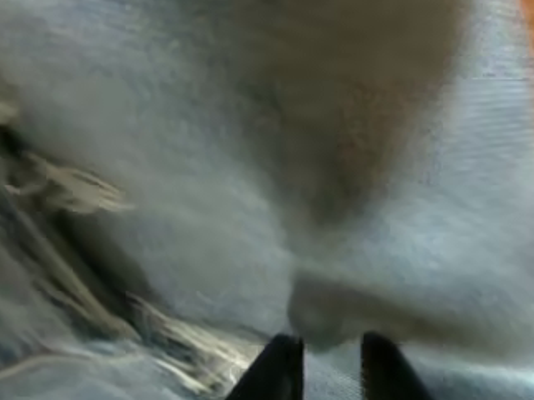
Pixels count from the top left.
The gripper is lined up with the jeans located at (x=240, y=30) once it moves 0.012 m to the left and 0.057 m up.
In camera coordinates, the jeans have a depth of 0.073 m.
